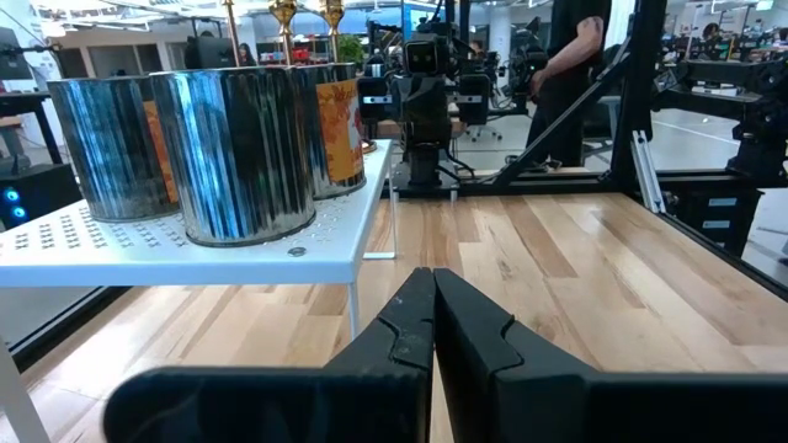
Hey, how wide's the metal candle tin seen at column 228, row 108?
Side to side, the width of the metal candle tin seen at column 228, row 108 is about 0.069 m.

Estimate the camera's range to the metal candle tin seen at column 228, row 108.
Seen from the camera, the metal candle tin seen at column 228, row 108 lies at a depth of 0.196 m.

